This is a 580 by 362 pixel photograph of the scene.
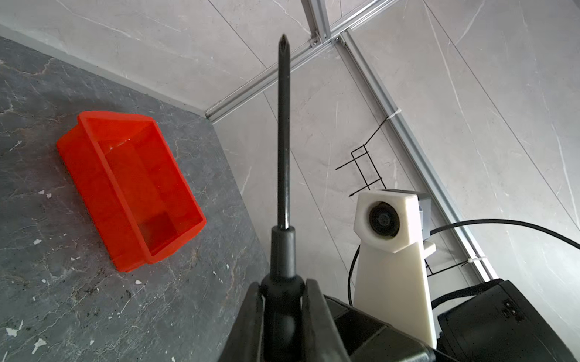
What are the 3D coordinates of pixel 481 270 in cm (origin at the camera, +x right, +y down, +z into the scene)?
(49.3, 21.3, 67.2)

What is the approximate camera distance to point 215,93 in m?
0.732

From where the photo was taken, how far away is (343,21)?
2.365ft

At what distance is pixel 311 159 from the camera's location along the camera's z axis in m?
0.779

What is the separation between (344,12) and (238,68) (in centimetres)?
35.0

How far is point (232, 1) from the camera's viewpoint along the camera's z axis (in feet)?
1.585

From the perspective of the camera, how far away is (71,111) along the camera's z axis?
0.351 m

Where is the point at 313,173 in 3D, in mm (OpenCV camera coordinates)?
(74, -26, 776)

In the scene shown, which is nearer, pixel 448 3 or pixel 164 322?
pixel 164 322

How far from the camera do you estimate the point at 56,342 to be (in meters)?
0.245

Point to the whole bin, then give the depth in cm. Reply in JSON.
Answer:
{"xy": [88, 184], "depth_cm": 31.0}

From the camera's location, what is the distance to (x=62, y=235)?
28.2 centimetres

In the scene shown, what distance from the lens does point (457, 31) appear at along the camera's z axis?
2.260 feet

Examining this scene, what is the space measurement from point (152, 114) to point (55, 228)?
0.307 m

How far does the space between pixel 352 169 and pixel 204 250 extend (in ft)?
1.541

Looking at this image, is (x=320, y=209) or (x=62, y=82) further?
(x=320, y=209)

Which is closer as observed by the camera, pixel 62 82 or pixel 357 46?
pixel 62 82

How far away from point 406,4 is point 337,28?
214 mm
